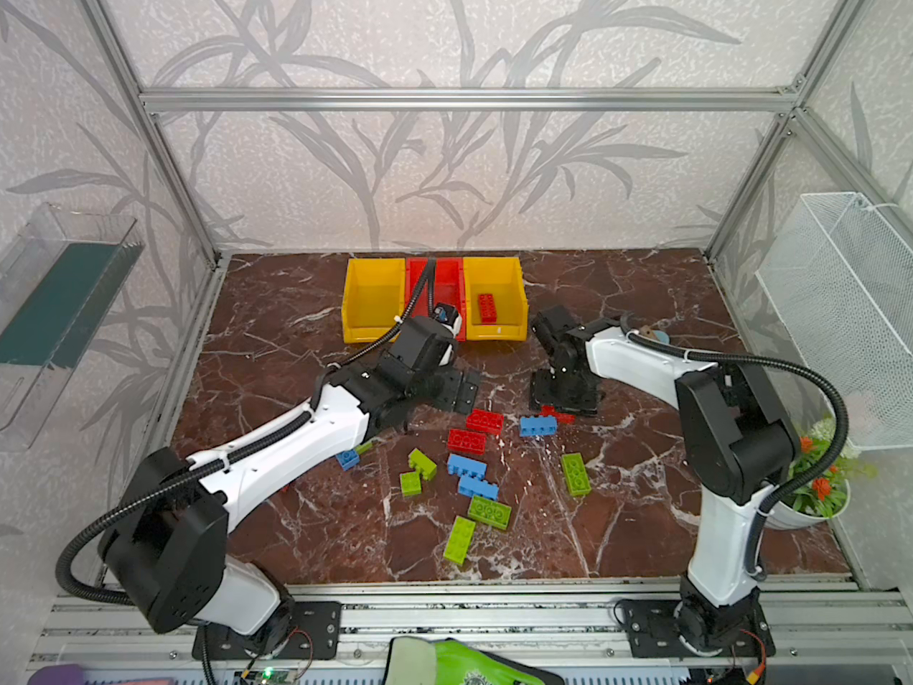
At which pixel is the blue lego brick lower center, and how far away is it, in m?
(474, 485), 0.863 m
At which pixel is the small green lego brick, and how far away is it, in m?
(410, 484), 0.874 m
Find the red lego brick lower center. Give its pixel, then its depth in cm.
(471, 442), 91.8 cm
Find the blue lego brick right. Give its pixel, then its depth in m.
(540, 425), 0.935 m
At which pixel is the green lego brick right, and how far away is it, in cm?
(577, 476), 88.3 cm
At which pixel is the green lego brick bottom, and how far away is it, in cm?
(463, 530), 82.5 cm
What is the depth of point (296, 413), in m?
0.538
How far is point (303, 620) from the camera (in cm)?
74.6
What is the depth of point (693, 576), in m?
0.660
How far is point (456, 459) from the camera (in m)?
0.884
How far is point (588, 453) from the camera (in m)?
0.925
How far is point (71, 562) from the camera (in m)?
0.410
